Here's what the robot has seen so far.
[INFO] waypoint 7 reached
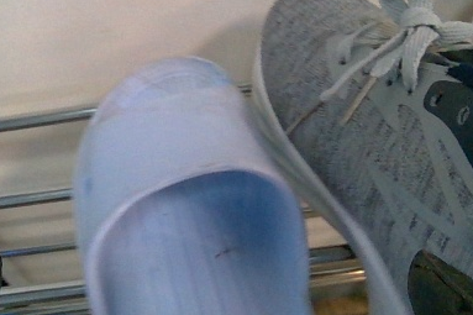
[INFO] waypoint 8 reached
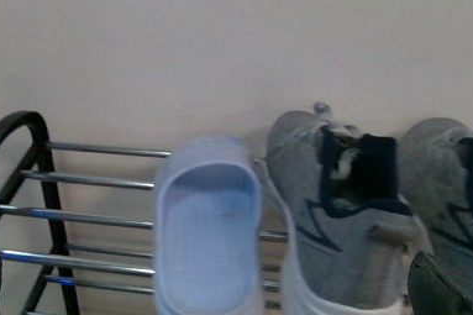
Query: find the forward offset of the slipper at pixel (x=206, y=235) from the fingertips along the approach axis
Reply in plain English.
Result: 10.1 inches along the approach axis.
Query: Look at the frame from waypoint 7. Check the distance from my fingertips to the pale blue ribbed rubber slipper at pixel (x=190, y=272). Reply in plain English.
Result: About 4.9 inches straight-line.
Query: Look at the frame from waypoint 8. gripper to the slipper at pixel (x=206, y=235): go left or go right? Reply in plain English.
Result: For the slipper at pixel (x=206, y=235), it's right.
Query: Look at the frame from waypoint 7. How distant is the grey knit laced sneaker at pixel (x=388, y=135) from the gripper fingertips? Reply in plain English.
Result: It measures 4.6 inches.
